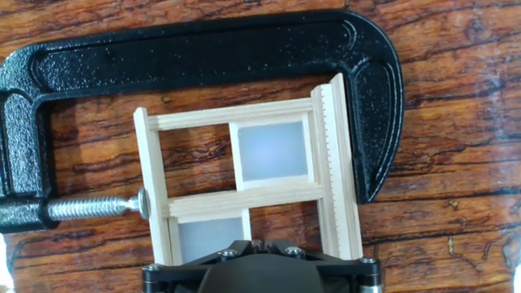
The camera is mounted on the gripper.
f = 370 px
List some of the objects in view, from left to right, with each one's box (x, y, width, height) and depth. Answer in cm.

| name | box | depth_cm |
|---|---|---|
| black metal C-clamp | [0, 11, 404, 223] | 26.3 |
| small wooden window frame | [134, 73, 229, 192] | 26.6 |

